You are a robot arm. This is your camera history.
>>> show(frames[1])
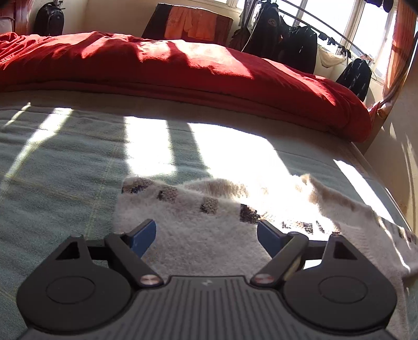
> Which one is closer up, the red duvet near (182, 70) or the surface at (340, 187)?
the surface at (340, 187)
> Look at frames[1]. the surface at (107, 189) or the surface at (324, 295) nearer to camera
the surface at (324, 295)
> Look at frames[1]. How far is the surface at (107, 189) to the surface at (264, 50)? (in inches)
49.9 inches
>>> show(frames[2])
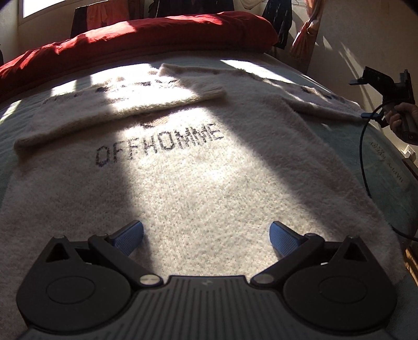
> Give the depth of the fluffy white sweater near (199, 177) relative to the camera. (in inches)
7.3 inches
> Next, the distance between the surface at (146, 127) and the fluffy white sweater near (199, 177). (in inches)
4.2 inches
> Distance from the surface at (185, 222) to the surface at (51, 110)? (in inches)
12.7 inches
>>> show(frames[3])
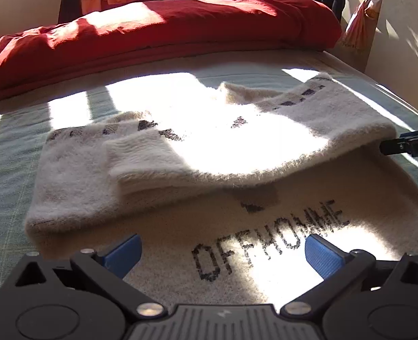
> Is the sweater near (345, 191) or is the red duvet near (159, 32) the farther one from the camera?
the red duvet
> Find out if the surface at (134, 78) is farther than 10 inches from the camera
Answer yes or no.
yes
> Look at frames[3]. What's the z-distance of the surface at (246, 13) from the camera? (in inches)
25.4 inches
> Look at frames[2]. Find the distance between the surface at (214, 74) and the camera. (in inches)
15.2 inches
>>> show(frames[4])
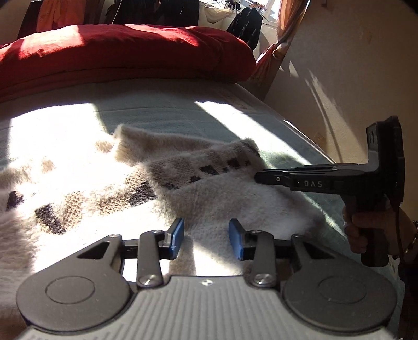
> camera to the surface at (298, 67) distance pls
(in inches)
54.1 inches
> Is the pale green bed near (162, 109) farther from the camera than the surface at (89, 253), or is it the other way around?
the pale green bed near (162, 109)
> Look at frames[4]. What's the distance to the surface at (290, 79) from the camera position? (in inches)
58.0 inches
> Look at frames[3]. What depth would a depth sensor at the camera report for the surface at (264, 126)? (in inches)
11.9 inches
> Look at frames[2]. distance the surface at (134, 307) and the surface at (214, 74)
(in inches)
16.9 inches
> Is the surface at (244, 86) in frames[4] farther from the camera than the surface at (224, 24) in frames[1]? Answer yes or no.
yes
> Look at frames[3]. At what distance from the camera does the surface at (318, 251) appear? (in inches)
4.5 inches
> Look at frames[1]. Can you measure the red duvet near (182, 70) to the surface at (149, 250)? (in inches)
17.6 inches
